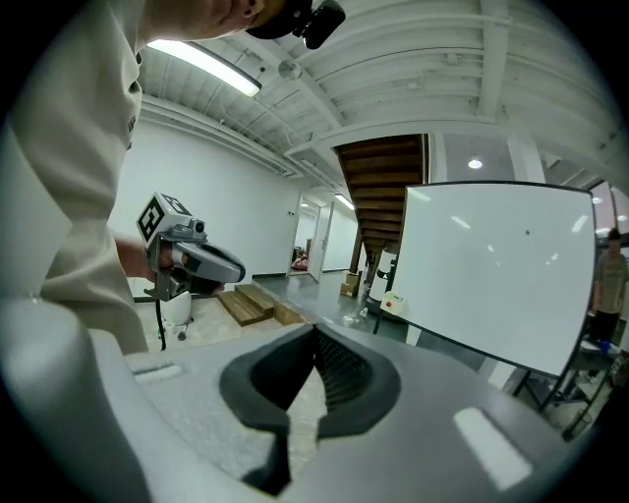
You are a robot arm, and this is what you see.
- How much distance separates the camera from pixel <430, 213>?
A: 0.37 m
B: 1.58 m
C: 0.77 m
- C
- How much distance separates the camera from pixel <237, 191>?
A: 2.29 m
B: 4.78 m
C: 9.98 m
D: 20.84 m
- A
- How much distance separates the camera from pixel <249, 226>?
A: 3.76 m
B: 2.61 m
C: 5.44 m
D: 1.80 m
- B
